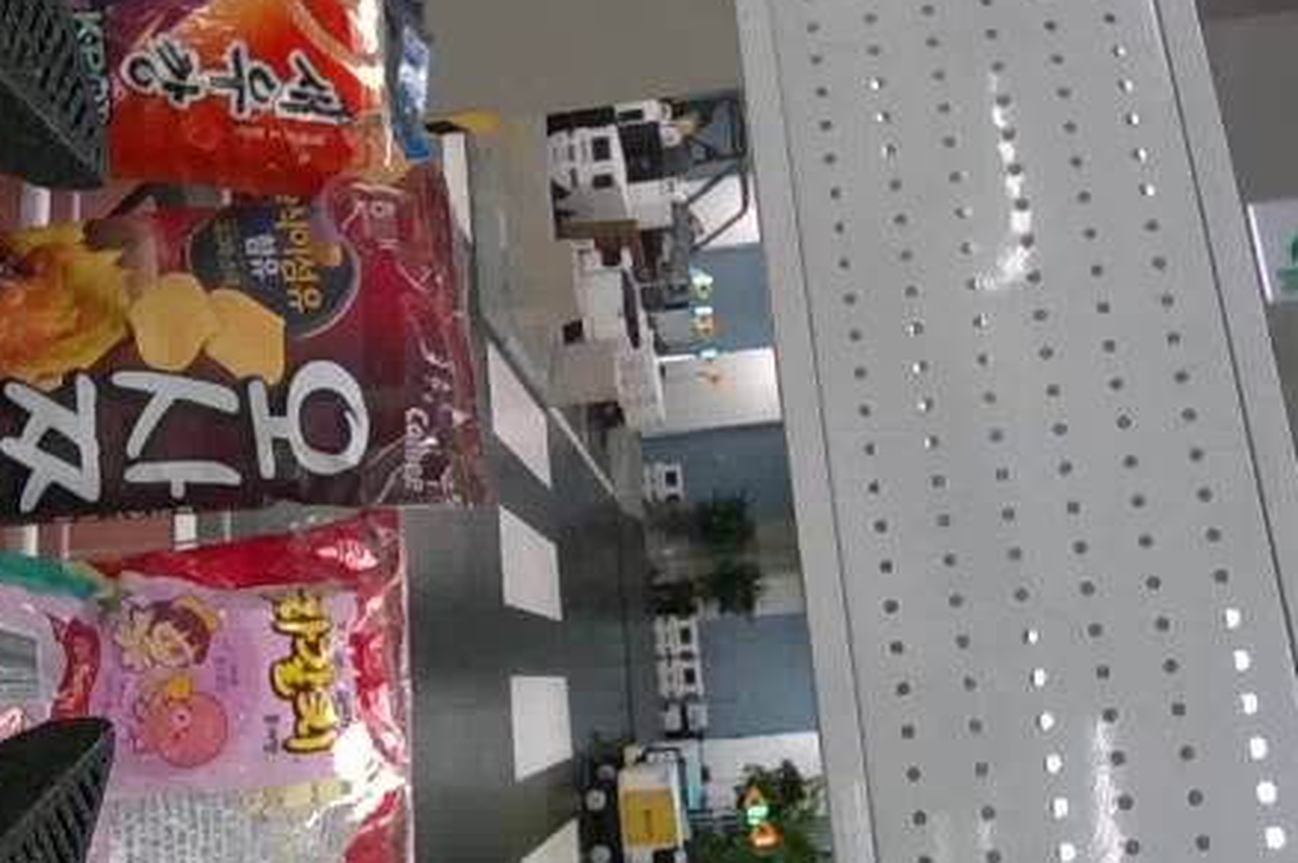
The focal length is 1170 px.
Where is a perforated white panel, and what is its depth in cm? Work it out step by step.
Position in the image: (1080, 456)
Endpoints: (798, 536), (1293, 446)
Span in the image = sqrt((1293 - 798)^2 + (536 - 446)^2) = 503 px
Actual span: about 19.8 cm
Distance = focal length * actual span / span in the image = 1170 * 19.8 / 503 = 46.1 cm
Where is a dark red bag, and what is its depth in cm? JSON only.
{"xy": [193, 350], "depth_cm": 45.0}
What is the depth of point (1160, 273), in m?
0.481
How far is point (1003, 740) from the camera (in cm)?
44.6
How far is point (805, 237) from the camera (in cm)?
49.8
